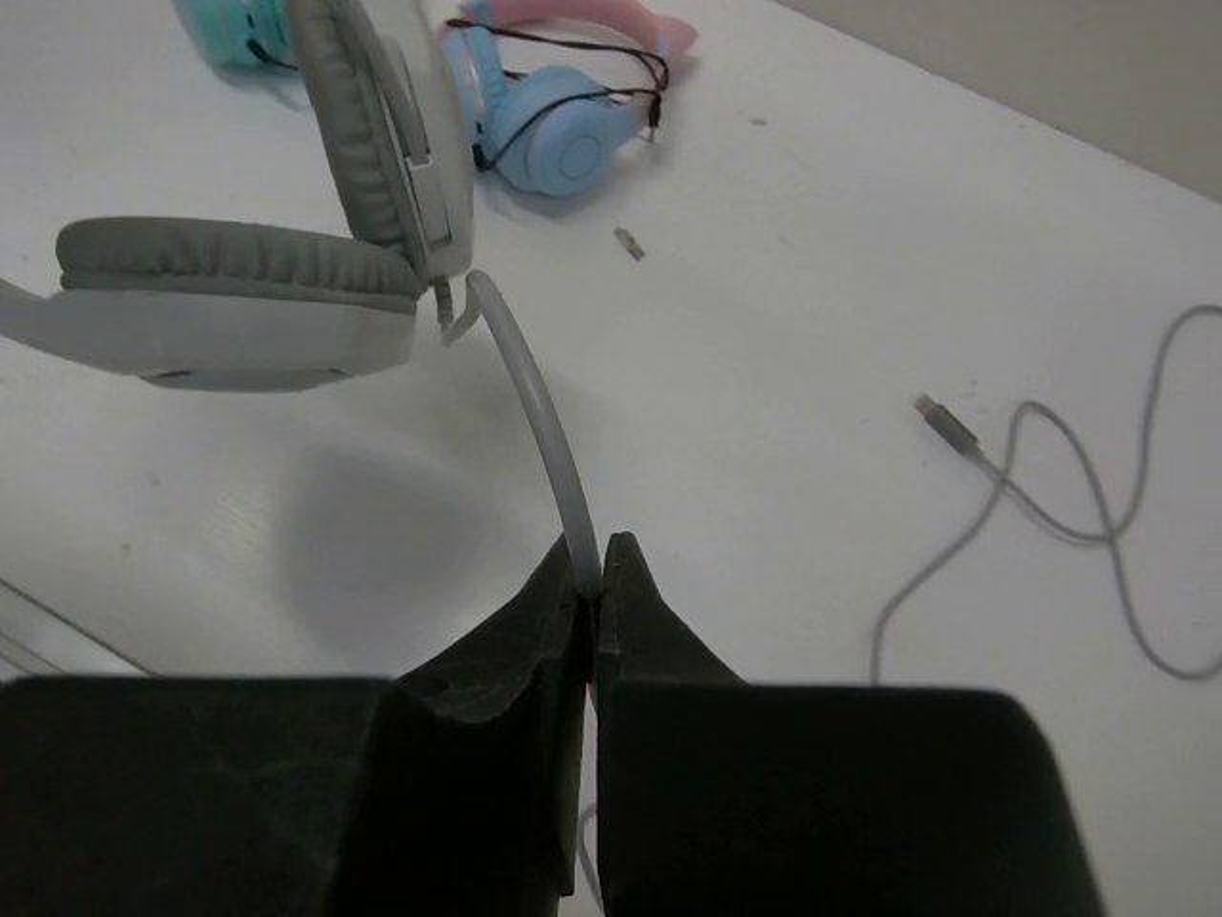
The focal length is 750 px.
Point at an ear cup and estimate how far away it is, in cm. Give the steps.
Location: (111, 253)
Edges: (239, 294), (244, 224)
Size in pixels = √((244 - 239)² + (294 - 224)²) = 70 px
True size ≈ 2.2 cm
Distance = focal length × true size / size in pixels = 750 × 2.2 / 70 = 23.6 cm
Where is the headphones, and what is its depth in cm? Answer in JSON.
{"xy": [548, 125], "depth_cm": 47.8}
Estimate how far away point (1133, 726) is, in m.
0.430
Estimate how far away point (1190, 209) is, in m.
0.608
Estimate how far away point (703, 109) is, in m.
0.595
